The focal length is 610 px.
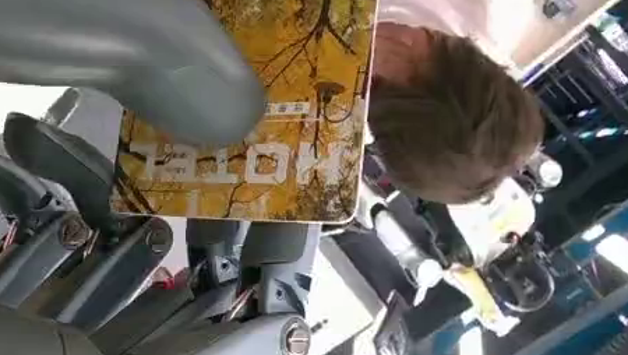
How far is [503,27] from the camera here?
0.930m

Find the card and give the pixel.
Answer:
[261, 32]

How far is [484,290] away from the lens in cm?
201.7

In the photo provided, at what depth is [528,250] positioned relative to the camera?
2.070 meters

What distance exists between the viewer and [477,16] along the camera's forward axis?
0.916 meters

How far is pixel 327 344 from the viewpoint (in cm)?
607.4
